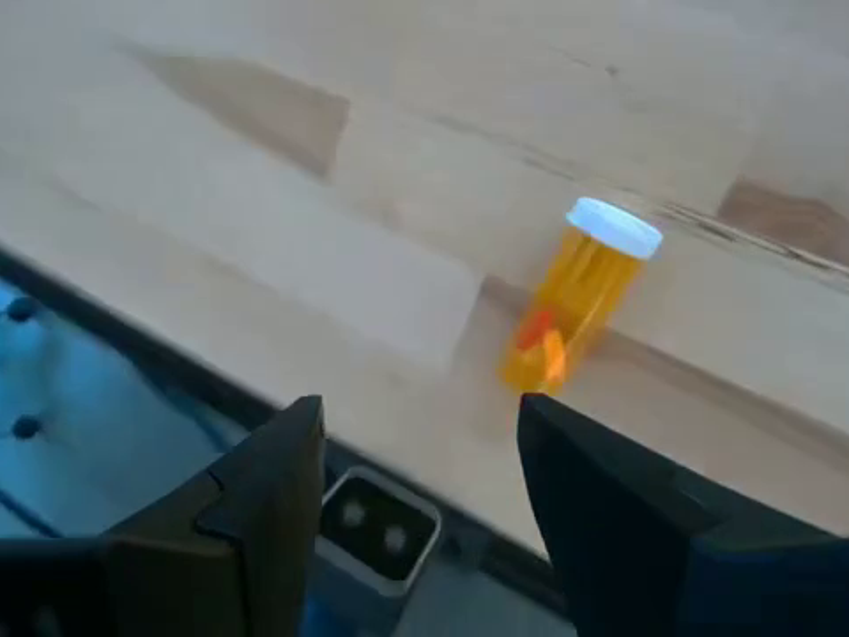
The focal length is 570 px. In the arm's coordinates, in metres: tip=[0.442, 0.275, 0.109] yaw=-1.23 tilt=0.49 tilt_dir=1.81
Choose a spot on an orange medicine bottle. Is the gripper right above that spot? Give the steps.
Orange medicine bottle: pixel (609, 241)
Spot straight below the gripper: (541, 297)
Gap right in the image ≈ 0.019 m
Gap up in the image ≈ 0.022 m
Image right, in the arm's axes = (cos(yaw), sin(yaw)) = (cos(-1.23), sin(-1.23)) = (0.334, -0.942)
Image up, in the arm's axes = (-sin(yaw), cos(yaw)) = (0.942, 0.334)
Move = gap right * image right + gap up * image up = 0.019 * (0.334, -0.942) + 0.022 * (0.942, 0.334) = (0.027, -0.011) m
New position = tip + move = (0.442, 0.275) + (0.027, -0.011) = (0.469, 0.264) m
Distance to move = sqrt(0.027^2 + (-0.011)^2) = 0.029 m
Lined up (within 0.02 m)? 0.029 >= 0.02, so no
